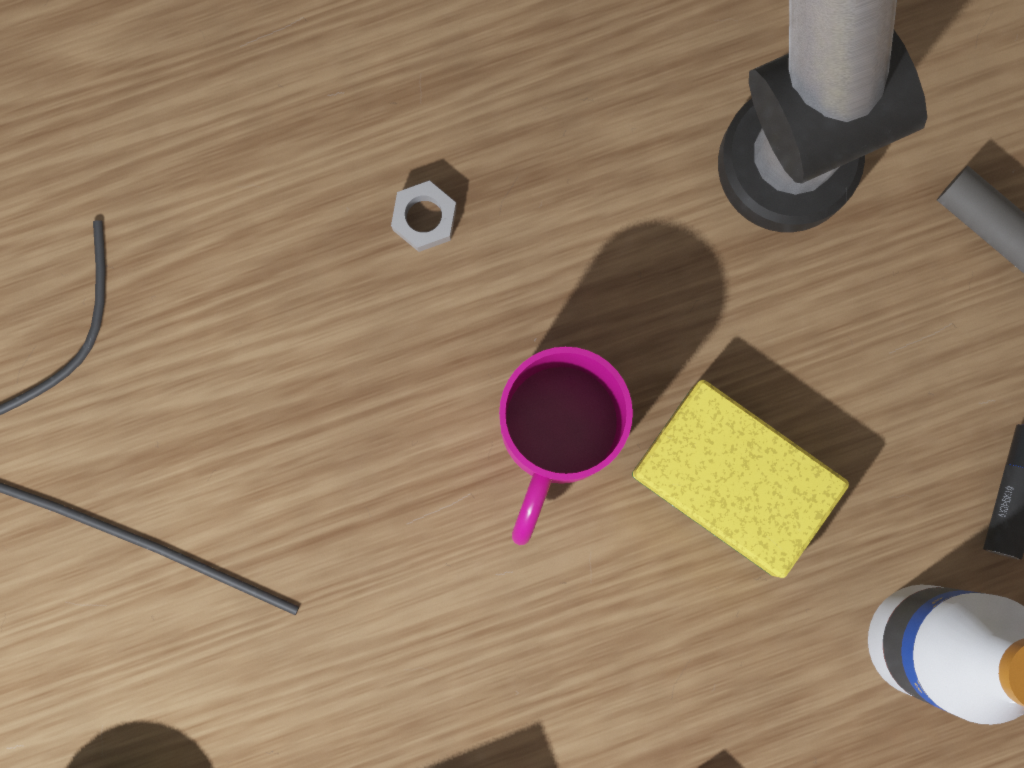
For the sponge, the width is 6.3 cm.
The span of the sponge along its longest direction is 9.6 cm.
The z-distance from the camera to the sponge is 98.3 cm.
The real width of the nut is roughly 3.2 cm.
